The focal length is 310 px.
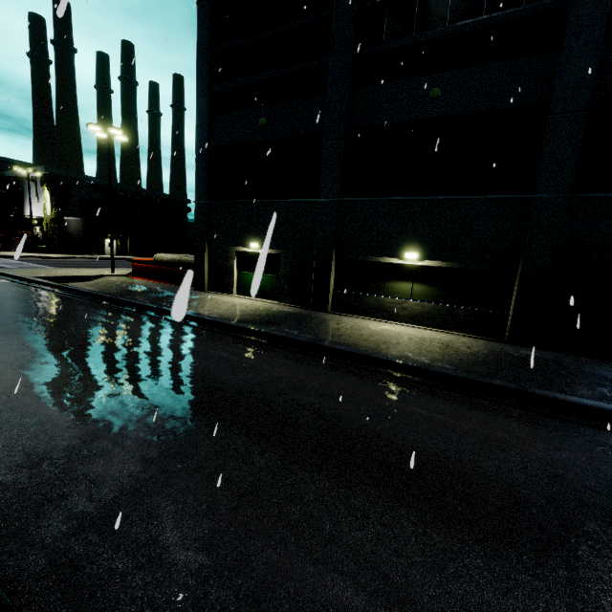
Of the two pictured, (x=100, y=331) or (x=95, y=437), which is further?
(x=100, y=331)

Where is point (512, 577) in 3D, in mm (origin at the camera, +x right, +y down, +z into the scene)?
(1898, 2497, 2818)

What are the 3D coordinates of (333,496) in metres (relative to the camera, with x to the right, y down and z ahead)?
(0.32, 2.25, 3.60)

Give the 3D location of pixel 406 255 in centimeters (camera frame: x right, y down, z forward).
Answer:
(411, -205, 1247)

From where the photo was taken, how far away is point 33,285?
16172 millimetres

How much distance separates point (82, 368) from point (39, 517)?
4201 mm

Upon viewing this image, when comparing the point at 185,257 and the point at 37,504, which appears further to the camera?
the point at 185,257

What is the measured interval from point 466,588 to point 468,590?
18 millimetres

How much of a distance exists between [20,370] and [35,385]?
3.36ft

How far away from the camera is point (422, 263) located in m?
12.3

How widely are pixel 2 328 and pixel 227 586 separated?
412 inches

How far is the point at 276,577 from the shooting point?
2.67 metres

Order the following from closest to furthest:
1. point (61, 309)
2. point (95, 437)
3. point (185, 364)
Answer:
point (95, 437)
point (185, 364)
point (61, 309)

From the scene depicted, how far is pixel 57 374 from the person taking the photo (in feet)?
20.4

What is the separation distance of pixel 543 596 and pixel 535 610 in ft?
0.67

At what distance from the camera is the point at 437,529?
10.7ft

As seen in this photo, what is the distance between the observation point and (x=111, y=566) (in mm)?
2652

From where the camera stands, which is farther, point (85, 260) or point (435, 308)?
point (85, 260)

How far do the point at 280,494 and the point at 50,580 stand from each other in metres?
2.09

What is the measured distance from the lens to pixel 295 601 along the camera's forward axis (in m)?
2.49

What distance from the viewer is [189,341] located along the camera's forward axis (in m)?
8.95

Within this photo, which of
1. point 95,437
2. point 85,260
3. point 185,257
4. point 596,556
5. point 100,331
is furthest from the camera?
point 85,260

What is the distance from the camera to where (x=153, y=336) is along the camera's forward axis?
923cm
